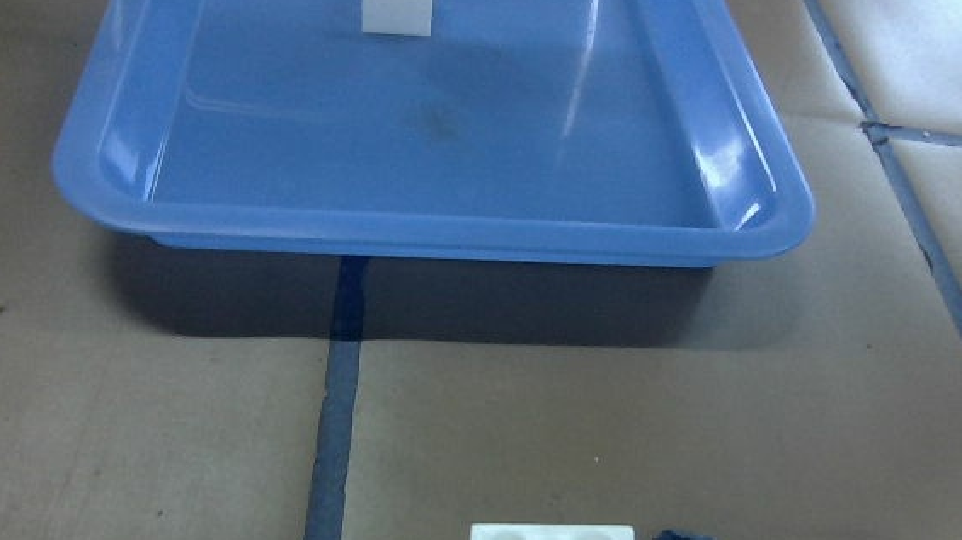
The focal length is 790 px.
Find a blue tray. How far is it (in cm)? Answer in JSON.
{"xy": [435, 235], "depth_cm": 25.4}
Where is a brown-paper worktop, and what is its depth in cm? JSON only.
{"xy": [145, 472], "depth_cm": 22.6}
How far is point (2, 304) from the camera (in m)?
0.254
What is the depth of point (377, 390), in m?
0.253
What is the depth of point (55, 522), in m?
0.214
